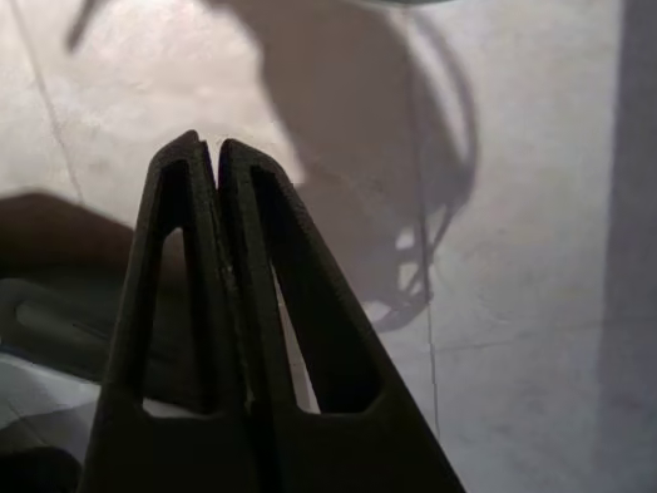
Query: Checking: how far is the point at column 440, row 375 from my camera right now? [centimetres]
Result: 93.0
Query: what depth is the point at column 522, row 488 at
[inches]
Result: 42.0
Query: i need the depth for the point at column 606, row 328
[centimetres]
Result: 92.7
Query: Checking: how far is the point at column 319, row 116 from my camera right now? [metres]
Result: 0.716
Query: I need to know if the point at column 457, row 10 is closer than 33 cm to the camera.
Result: no
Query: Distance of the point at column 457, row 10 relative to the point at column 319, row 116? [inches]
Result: 5.6
